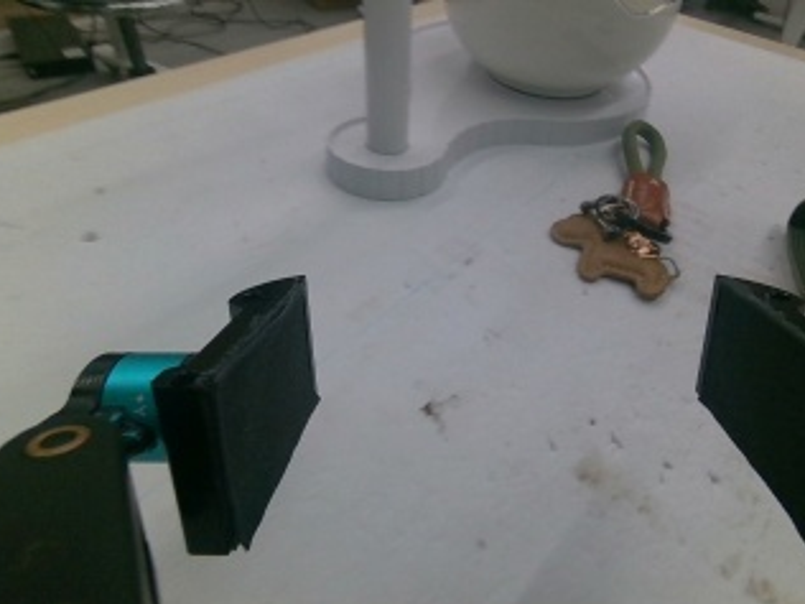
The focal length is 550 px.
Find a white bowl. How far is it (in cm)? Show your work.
Location: (559, 47)
Edge pixels: (464, 48), (655, 48)
Size in pixels = 655 - 464 = 191 px
True size ≈ 10.5 cm
Distance = focal length * true size / size in pixels = 550 * 10.5 / 191 = 30.2 cm
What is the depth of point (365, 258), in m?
0.222
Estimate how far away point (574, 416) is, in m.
0.175
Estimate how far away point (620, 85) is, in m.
0.350
